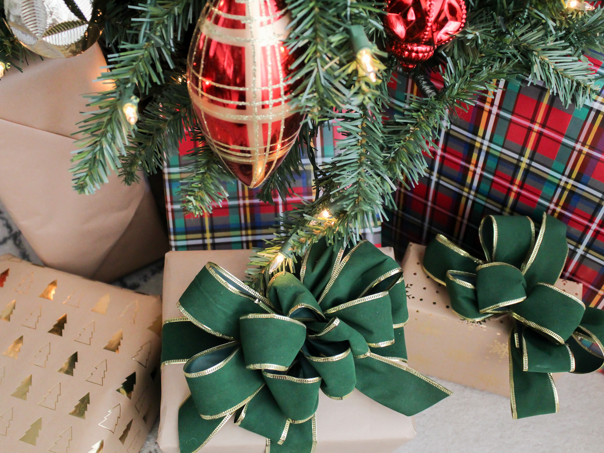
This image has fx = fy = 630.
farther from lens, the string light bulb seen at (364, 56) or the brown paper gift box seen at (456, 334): the brown paper gift box
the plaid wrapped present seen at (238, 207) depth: 98.0 cm
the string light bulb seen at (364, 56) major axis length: 4.8 cm
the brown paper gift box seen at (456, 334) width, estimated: 26.9 cm
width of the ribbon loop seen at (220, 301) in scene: 7.5 cm
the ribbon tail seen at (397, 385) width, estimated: 5.4 cm
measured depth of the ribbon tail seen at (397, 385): 77.9 cm
